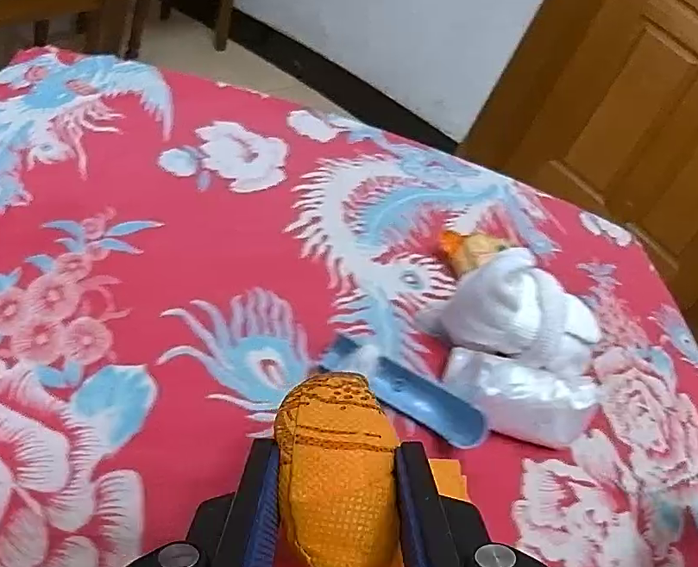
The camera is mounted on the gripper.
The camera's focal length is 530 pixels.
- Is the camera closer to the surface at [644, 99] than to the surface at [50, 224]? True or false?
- False.
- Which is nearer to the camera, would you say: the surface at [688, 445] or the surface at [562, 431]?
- The surface at [562, 431].
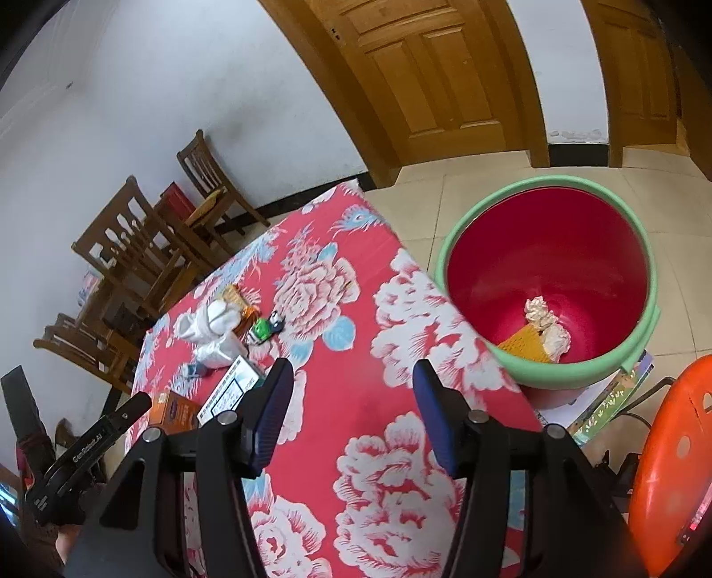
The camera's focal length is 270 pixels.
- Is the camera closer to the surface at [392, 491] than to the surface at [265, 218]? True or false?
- True.
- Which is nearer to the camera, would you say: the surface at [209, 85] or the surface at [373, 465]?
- The surface at [373, 465].
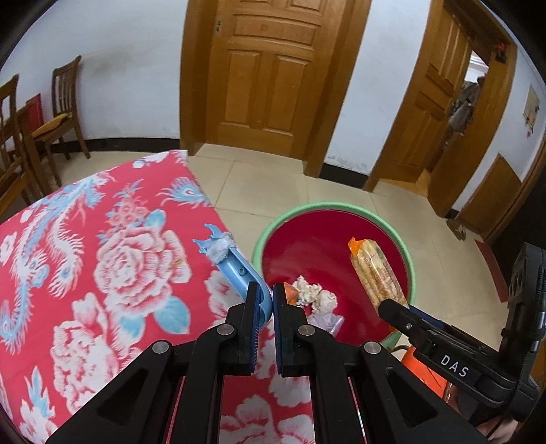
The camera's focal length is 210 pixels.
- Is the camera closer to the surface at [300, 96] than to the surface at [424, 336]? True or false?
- False.
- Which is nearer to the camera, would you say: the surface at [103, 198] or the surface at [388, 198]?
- The surface at [103, 198].
